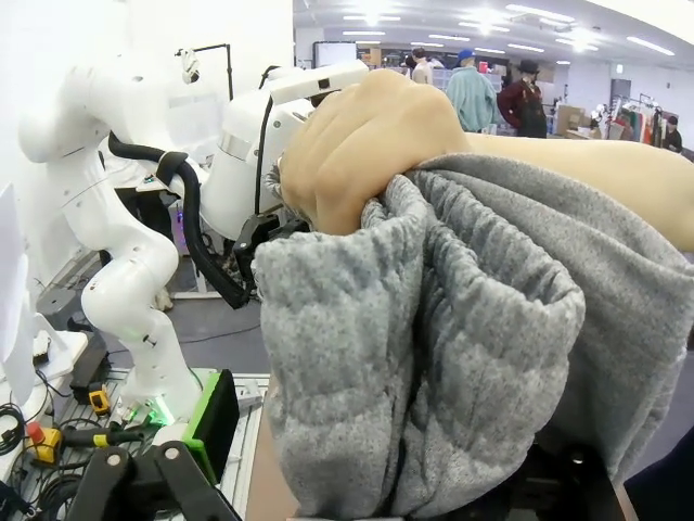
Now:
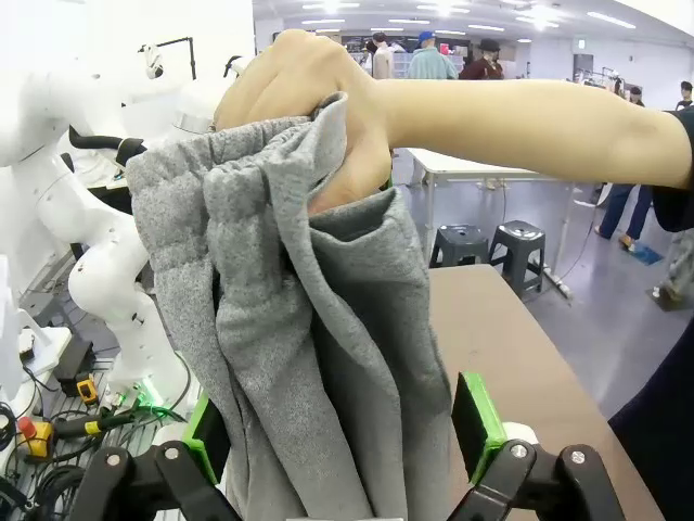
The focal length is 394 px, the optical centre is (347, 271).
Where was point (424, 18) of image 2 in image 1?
[465, 36]
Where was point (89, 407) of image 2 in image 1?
[100, 417]
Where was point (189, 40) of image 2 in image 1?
[226, 47]
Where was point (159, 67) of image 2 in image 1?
[196, 72]
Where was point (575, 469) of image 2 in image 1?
on the gripper
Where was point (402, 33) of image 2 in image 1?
[442, 49]
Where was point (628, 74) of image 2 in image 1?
[665, 102]
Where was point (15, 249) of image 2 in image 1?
[41, 240]
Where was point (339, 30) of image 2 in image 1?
[379, 43]
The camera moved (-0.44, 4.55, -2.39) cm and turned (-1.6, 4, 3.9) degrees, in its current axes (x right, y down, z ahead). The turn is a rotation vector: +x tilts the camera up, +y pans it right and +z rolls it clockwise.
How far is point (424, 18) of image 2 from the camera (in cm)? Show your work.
Match in image 1: (465, 36)
Lens distortion: too large to triangulate
Depth ≈ 525.6 cm
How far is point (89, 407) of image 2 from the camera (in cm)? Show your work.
Match in image 1: (100, 417)
Lens distortion: too large to triangulate
Depth ≈ 74.2 cm
